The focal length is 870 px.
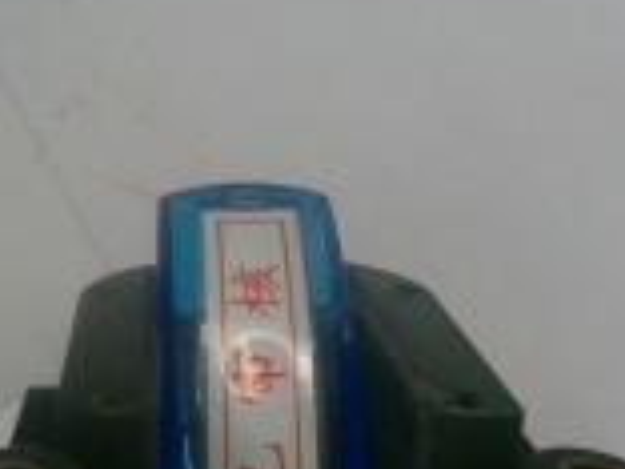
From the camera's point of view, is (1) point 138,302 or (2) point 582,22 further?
(2) point 582,22

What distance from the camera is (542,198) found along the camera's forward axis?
0.234m

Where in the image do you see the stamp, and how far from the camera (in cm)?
[258, 414], 8.6 cm

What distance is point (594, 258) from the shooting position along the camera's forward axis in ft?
0.738

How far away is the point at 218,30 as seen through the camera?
0.257 meters

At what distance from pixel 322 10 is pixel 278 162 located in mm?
58

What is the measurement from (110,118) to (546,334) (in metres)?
0.124

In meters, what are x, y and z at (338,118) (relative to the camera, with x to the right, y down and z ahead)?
(0.006, -0.031, 0.242)

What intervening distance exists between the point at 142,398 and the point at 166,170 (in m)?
0.157

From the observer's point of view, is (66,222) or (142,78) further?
(142,78)

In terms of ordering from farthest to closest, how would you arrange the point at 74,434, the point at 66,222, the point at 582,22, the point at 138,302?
1. the point at 582,22
2. the point at 66,222
3. the point at 138,302
4. the point at 74,434

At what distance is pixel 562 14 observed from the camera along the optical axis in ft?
0.890

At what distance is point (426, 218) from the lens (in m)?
0.227

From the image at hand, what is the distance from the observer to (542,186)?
23.6 cm

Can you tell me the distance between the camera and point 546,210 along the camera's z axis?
232mm

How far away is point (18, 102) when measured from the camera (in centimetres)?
23.6

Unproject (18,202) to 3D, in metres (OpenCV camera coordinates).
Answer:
(-0.076, -0.009, 0.218)

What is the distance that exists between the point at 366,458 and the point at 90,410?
2.9 centimetres
